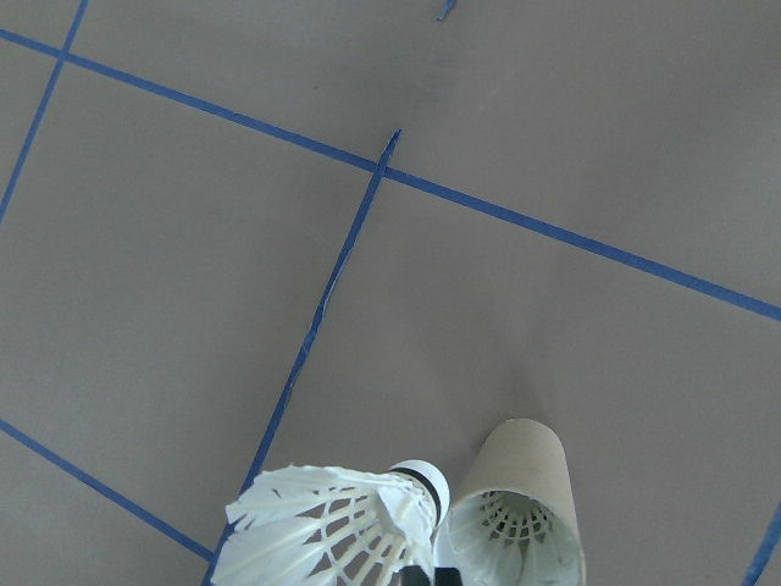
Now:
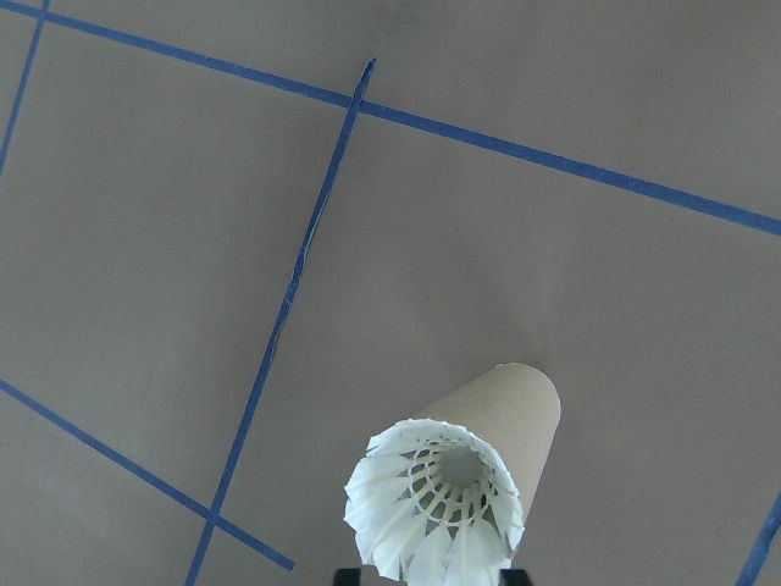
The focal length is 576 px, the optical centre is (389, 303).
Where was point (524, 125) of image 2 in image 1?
[538, 201]
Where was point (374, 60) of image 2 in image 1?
[400, 130]
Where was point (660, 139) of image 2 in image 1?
[660, 224]
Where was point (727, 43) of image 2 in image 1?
[719, 145]
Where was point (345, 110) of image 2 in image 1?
[370, 174]
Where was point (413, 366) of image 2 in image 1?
[426, 418]
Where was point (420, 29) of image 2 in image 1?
[444, 107]
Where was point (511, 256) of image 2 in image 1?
[523, 320]
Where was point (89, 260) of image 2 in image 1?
[99, 299]
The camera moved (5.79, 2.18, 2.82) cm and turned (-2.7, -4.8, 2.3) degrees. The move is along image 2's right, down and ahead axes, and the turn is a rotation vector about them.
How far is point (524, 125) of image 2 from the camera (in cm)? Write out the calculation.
Match in image 1: (538, 201)
Lens distortion: small
With the camera's turn undone = (538, 201) rotated by (2.7, 4.8, -2.3) degrees = (588, 163)
Shift in x = 588 - 524 = 64 px
Pixels from centre = 588 - 389 = 199 px
Depth = (focal length · move right - pixels from centre · move ahead) / shift = (576 · 5.79 - 199 · 2.82) / 64 = (3335.04 - 561.18) / 64 = 2773.86 / 64 = 43.3 cm
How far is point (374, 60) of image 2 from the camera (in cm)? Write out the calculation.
Match in image 1: (400, 130)
Lens distortion: small
With the camera's turn undone = (400, 130) rotated by (2.7, 4.8, -2.3) degrees = (441, 98)
Shift in x = 441 - 374 = 67 px
Pixels from centre = 441 - 389 = 52 px
Depth = (focal length · move right - pixels from centre · move ahead) / shift = (576 · 5.79 - 52 · 2.82) / 67 = (3335.04 - 146.64) / 67 = 3188.4 / 67 = 47.6 cm
